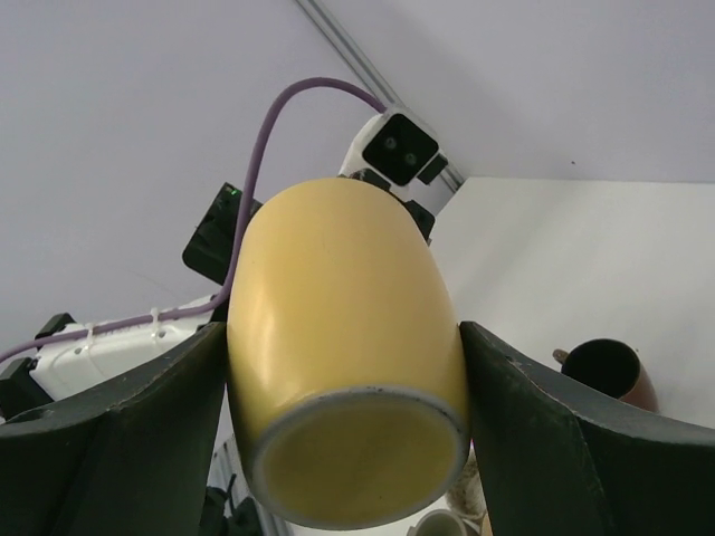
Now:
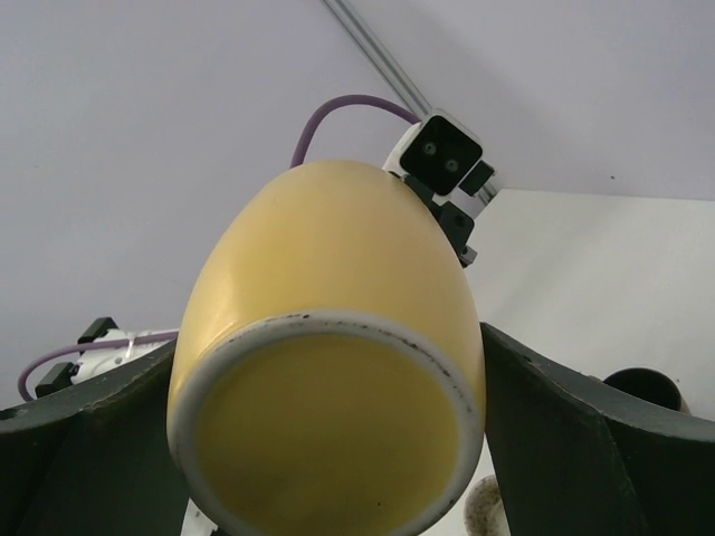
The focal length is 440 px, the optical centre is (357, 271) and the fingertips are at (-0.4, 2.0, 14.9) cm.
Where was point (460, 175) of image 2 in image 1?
[418, 167]
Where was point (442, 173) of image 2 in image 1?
[402, 166]
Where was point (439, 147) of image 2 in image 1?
[399, 142]
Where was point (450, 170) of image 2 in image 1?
[409, 163]
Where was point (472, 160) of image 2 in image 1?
[429, 154]
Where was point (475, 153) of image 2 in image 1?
[432, 148]
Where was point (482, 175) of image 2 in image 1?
[437, 167]
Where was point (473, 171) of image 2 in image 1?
[430, 163]
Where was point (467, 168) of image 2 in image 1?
[425, 160]
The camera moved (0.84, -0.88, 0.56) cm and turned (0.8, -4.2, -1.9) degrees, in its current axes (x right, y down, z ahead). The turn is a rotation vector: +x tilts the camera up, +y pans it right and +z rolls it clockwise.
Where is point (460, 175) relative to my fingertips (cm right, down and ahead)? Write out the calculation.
Same point in image 1: (418, 167)
Lens distortion: small
Corrected for the turn = (418, 167) rotated by (-0.8, 4.2, 1.9) degrees = (454, 175)
Shift in x = 454 - 460 = -6 px, too small to triangulate
Depth ≈ 28.4 cm
Right of the camera = (x - centre x) × depth / focal length = (460 - 357) × 28.4 / 440 = 6.6 cm
Down from the camera = (y - centre y) × depth / focal length = (175 - 271) × 28.4 / 440 = -6.2 cm
From the fingertips = (right, down, depth) - fingertips = (6.6, -6.2, 28.4) - (-0.4, 2.0, 14.9) = (7.0, -8.2, 13.5) cm
If I closed now, would that point be between the fingertips? no
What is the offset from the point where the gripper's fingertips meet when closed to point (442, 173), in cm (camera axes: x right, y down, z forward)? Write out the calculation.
Same point in image 1: (402, 166)
Lens distortion: small
Corrected for the turn = (402, 166) rotated by (-0.8, 4.2, 1.9) degrees = (438, 173)
Shift in x = 438 - 442 = -4 px, too small to triangulate
Depth ≈ 28.3 cm
Right of the camera = (x - centre x) × depth / focal length = (442 - 357) × 28.3 / 440 = 5.5 cm
Down from the camera = (y - centre y) × depth / focal length = (173 - 271) × 28.3 / 440 = -6.3 cm
From the fingertips = (right, down, depth) - fingertips = (5.5, -6.3, 28.3) - (-0.4, 2.0, 14.9) = (5.9, -8.3, 13.4) cm
If I closed now, would that point be between the fingertips? no
